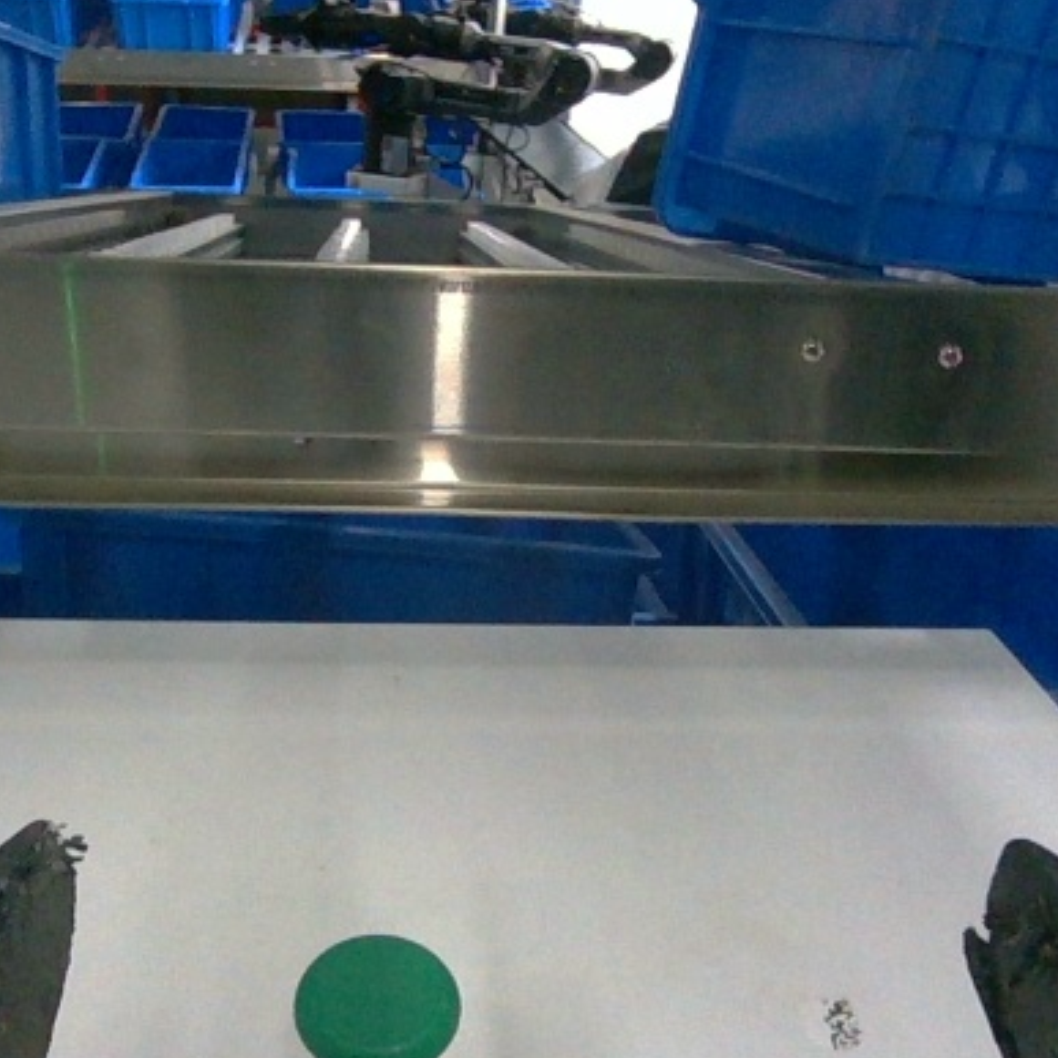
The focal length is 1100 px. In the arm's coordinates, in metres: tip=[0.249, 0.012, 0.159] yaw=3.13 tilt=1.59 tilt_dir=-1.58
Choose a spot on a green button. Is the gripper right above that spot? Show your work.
Green button: pixel (378, 1001)
Spot straight below the gripper: below the picture
Error right in the picture ≈ -0.016 m
Error up in the picture ≈ 0.085 m
Picture right, in the arm's axes = (cos(yaw), sin(yaw)) = (cos(3.13), sin(3.13)) = (-1.000, 0.012)
Picture up, in the arm's axes = (-sin(yaw), cos(yaw)) = (-0.012, -1.000)
Move = error right × picture right + error up × picture up = -0.016 × (-1.000, 0.012) + 0.085 × (-0.012, -1.000) = (0.015, -0.085) m
Target = tip + move = (0.249, 0.012) + (0.015, -0.085) = (0.264, -0.073) m
Length of the move = √(0.015² + (-0.085)²) = 0.086 m
Lined up (within 0.02 m)? 0.086 ≥ 0.02, so no
